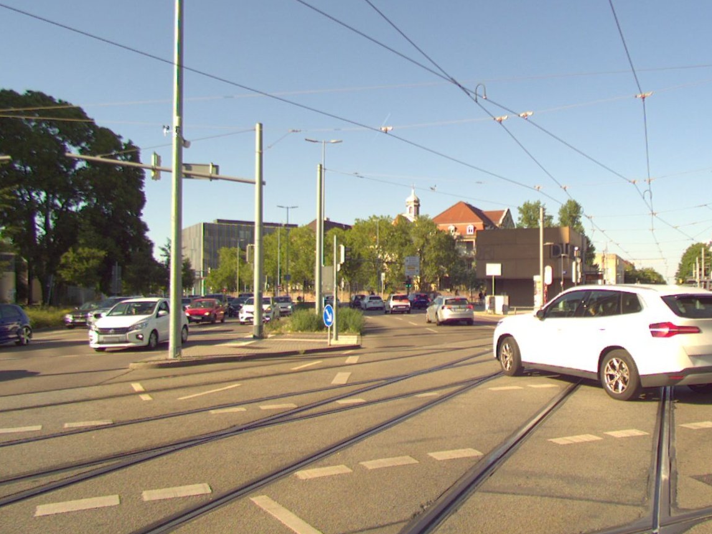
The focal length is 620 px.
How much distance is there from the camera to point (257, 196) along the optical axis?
21931 millimetres

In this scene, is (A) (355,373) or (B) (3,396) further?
(A) (355,373)

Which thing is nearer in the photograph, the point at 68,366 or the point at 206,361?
the point at 206,361

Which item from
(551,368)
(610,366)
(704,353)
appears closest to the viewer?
(704,353)

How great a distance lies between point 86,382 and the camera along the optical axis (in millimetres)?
12040

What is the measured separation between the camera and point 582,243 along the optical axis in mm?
59000

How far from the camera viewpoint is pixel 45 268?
57916mm

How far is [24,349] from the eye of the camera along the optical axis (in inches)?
894

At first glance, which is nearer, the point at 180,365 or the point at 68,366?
the point at 180,365

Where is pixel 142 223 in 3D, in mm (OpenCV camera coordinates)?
(-19954, -4007, 61743)

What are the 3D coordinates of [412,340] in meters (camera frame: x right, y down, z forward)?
(2.36, 2.89, 25.02)

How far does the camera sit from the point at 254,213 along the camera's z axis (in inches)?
860

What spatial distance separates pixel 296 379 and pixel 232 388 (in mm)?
1472

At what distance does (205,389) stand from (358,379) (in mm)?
2720

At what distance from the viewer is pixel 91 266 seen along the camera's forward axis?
3968cm

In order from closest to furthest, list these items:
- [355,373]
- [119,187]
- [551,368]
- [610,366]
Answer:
[610,366]
[551,368]
[355,373]
[119,187]

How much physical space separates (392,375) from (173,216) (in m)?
6.11

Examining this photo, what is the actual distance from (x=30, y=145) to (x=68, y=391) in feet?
179

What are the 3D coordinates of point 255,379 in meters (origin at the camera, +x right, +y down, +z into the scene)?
(-1.88, 2.09, 12.14)

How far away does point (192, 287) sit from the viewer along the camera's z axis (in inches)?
3253

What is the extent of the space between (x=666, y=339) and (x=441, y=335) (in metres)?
20.1

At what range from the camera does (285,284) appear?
3101 inches

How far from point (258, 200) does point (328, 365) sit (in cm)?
872
